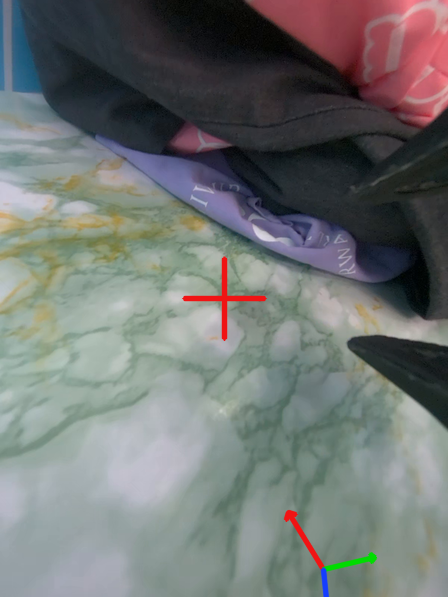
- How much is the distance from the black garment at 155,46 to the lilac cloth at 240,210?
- I'd say 3.2 in.
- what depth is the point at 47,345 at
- It's roughly 3.0 in from the lens.
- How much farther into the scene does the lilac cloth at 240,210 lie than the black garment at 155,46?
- The gap is 1.7 in.
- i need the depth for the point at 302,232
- Approximately 5.8 in.
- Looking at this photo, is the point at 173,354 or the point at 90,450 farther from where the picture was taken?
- The point at 173,354 is the farther one.
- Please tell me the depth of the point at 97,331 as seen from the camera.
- Its depth is about 3.3 in.
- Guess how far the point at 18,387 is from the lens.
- Around 2.7 in.
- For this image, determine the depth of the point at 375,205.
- The depth is 5.1 in.
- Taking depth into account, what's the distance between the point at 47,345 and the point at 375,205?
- I get 5.9 in.
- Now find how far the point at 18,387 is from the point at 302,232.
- I'd say 5.5 in.
